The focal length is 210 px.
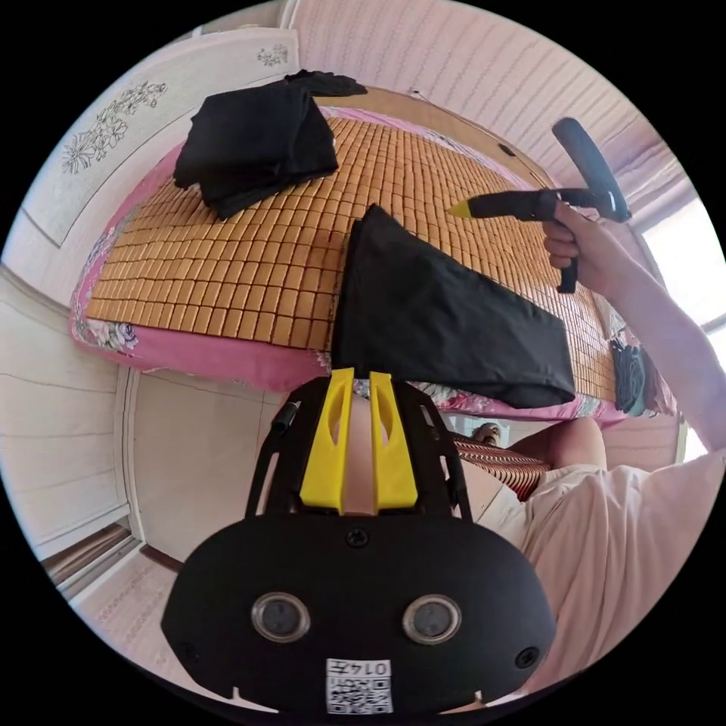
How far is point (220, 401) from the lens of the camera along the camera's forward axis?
71.4cm

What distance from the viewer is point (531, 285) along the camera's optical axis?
15.48 inches

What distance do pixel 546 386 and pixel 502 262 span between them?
28.2 cm

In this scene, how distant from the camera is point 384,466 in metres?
0.071

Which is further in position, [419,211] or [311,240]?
[419,211]

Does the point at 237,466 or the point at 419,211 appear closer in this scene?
the point at 419,211

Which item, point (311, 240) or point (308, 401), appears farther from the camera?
point (311, 240)

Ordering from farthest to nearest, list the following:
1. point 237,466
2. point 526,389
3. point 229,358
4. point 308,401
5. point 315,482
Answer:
point 237,466 → point 526,389 → point 229,358 → point 308,401 → point 315,482

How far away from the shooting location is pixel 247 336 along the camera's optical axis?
0.253 meters

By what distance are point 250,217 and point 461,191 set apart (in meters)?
0.513

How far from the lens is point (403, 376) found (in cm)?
26.1

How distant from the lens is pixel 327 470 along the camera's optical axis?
6.8 centimetres

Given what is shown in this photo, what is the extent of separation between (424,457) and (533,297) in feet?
1.718

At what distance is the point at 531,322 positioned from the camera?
0.353m

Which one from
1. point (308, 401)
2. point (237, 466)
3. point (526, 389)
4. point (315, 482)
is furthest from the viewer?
point (237, 466)

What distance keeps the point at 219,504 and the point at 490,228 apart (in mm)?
1294

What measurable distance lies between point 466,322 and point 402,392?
0.815ft

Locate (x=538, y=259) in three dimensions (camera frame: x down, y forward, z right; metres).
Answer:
(-0.314, 0.436, 0.491)

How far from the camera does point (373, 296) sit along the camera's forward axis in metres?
0.269

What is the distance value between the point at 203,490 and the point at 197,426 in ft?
0.894

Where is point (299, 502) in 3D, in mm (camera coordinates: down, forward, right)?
(44, 60, -22)

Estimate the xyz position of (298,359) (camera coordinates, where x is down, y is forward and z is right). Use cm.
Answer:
(-1.4, 27.2, -8.9)

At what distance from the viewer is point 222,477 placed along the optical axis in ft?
2.187
